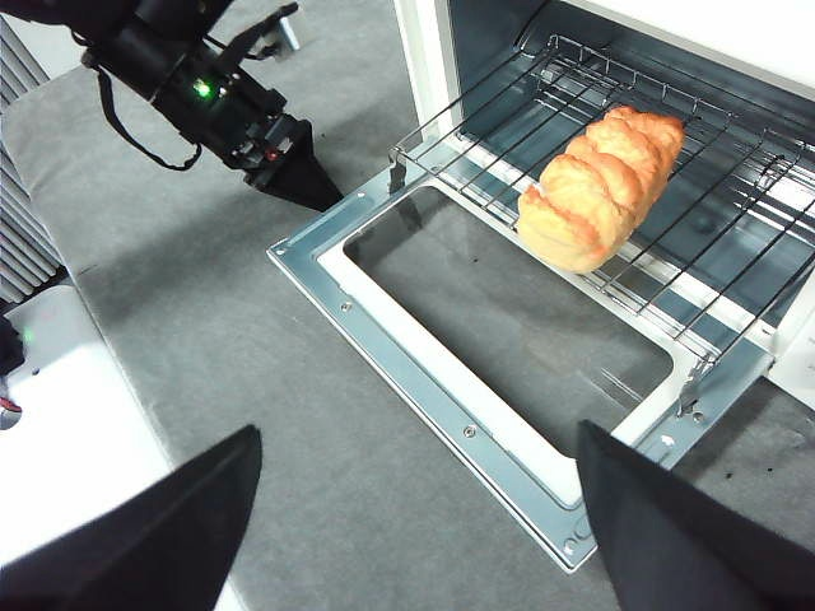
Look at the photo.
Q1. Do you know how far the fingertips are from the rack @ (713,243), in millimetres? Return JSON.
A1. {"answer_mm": 335}

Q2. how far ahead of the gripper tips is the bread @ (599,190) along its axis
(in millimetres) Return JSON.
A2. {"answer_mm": 193}

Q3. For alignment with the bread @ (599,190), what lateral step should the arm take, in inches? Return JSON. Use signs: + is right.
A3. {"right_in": 3.7}

